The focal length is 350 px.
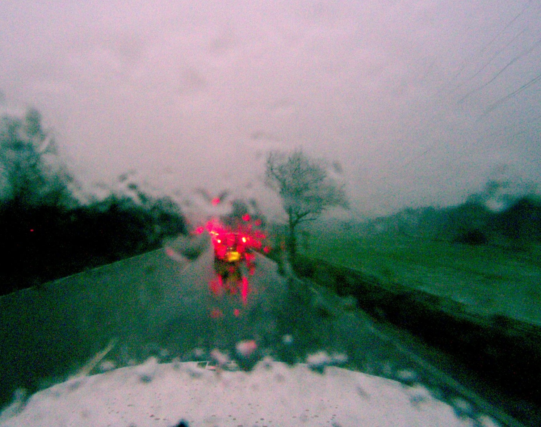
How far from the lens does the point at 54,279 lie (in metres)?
10.5

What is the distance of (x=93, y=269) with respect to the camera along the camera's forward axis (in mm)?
13593

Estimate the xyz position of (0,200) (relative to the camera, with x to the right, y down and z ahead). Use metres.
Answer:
(-16.04, -0.78, 18.75)

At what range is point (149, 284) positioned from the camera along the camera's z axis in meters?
9.63

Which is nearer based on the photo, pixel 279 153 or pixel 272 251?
pixel 272 251

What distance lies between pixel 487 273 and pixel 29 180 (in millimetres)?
38857

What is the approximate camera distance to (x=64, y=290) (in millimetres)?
8565

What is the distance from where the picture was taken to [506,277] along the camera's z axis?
32.5 meters

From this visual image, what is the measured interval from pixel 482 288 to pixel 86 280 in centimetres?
2614

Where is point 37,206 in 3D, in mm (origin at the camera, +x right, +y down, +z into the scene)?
(-15422, -524, 21235)

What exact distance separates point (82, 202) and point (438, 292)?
2622 cm

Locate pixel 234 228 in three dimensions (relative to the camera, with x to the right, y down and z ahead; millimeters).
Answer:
(-1719, 641, 15551)

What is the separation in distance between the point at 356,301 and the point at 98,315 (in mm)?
5214

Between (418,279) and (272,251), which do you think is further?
(418,279)

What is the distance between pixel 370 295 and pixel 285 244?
2528cm

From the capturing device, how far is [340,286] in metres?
9.62

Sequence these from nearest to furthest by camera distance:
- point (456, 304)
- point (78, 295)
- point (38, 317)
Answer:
point (38, 317) → point (78, 295) → point (456, 304)

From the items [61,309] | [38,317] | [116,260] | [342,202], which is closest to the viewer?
[38,317]

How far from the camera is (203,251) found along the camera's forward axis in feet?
50.1

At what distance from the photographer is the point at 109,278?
35.5 ft

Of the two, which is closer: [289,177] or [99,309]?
[99,309]

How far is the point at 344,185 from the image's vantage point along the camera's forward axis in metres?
33.4

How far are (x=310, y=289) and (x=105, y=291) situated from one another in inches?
209
